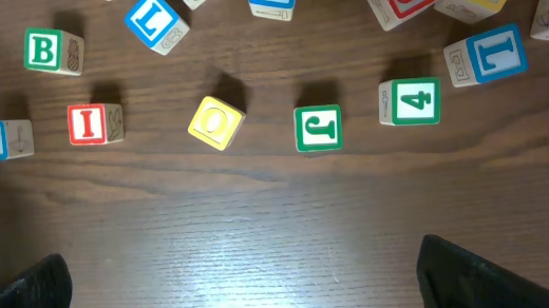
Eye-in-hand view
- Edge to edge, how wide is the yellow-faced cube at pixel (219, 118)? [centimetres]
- roughly 3.0 cm
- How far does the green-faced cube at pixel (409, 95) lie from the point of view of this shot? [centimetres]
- roughly 22.2 cm
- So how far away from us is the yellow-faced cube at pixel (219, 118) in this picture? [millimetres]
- roughly 239 mm
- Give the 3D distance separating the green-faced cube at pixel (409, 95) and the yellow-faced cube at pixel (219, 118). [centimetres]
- roughly 12.6 cm
